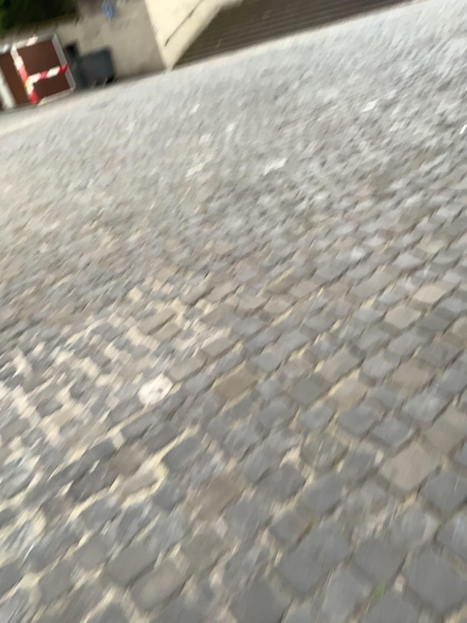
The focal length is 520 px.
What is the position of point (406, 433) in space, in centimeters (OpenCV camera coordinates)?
(56, 40, 169)

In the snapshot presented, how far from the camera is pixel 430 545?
1.37 metres

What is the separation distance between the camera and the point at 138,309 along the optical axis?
291 cm

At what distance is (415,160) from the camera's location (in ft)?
11.7

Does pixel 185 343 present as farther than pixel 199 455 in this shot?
Yes

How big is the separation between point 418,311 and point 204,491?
1.15 meters

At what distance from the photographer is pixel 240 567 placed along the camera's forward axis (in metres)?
1.47

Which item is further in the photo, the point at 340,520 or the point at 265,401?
the point at 265,401

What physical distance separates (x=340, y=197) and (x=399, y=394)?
186 cm

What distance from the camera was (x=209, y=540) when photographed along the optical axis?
1.57m

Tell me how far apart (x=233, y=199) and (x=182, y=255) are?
827mm

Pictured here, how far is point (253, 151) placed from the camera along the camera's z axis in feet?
16.3

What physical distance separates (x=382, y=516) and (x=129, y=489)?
86cm

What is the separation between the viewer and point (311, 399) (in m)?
1.94

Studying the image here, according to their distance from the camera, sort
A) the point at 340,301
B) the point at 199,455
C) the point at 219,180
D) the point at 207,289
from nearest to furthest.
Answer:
the point at 199,455, the point at 340,301, the point at 207,289, the point at 219,180

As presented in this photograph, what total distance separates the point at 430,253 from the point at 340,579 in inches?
65.5

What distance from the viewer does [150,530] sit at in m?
1.65

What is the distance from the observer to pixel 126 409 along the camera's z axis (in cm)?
220

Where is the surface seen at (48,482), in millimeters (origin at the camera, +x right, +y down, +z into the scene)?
(-701, 649, 1968)

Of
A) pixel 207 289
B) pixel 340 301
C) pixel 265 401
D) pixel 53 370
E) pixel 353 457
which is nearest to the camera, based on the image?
pixel 353 457

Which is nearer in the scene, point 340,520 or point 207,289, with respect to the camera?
point 340,520

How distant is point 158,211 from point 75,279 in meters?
1.02

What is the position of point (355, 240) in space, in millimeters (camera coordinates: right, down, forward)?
(656, -373, 2832)
